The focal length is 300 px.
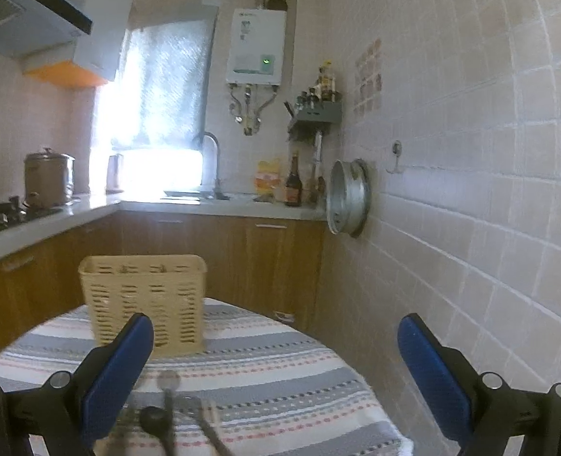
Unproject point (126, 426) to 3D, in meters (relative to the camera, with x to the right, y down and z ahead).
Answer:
(-0.185, 0.237, 0.265)

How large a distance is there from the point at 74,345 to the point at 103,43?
5.309 ft

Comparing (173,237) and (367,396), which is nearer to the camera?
(367,396)

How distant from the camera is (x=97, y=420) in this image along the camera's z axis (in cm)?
5.8

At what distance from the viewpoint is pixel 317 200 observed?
55.00 inches

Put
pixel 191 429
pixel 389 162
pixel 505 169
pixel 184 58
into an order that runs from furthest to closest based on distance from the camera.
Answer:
pixel 184 58 → pixel 389 162 → pixel 505 169 → pixel 191 429

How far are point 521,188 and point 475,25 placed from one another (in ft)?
0.979

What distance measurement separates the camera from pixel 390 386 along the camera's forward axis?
628 mm

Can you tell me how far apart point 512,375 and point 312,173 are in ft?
3.955

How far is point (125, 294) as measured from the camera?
37.0 centimetres

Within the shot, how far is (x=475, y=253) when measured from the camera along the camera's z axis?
0.401 m

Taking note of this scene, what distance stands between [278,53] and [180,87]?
0.686m

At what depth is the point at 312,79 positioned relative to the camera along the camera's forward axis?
1.687m

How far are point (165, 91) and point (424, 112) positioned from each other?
5.778 feet

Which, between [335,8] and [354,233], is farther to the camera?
[335,8]

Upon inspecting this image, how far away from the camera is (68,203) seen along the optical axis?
1159 mm

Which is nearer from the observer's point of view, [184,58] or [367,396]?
[367,396]

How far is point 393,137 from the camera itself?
28.60 inches

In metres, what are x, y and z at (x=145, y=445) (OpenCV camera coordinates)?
(-0.154, 0.245, 0.247)

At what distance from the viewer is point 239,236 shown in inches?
56.19

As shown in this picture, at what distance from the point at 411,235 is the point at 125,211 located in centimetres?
130.4

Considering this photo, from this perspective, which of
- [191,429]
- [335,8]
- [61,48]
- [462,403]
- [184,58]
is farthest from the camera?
[184,58]

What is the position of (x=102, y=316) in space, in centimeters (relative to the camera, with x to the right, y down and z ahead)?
(-25.9, 12.6, 36.4)
